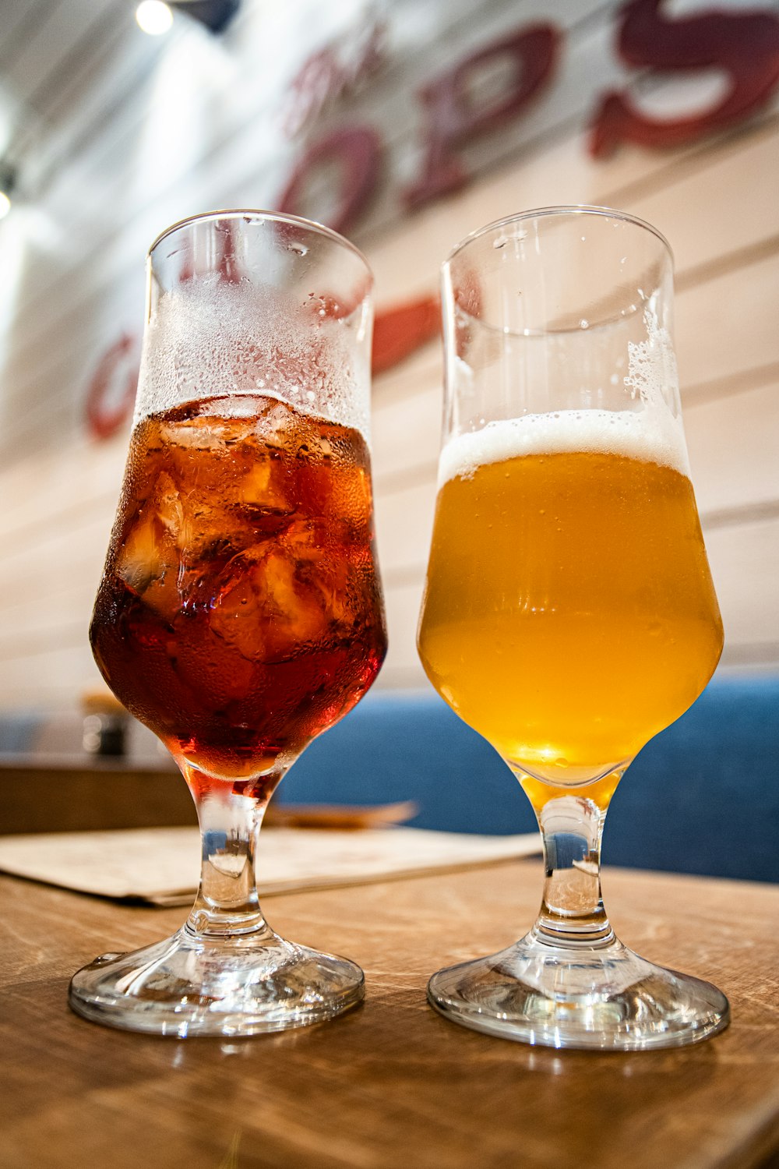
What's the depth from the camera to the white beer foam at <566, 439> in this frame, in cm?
29.2 cm

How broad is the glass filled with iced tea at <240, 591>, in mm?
63 mm

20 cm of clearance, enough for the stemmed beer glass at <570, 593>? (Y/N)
Y

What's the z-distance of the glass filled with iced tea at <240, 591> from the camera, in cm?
27.7 cm

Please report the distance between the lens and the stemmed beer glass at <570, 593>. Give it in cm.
28.2 cm

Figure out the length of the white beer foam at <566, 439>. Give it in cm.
5.7 cm

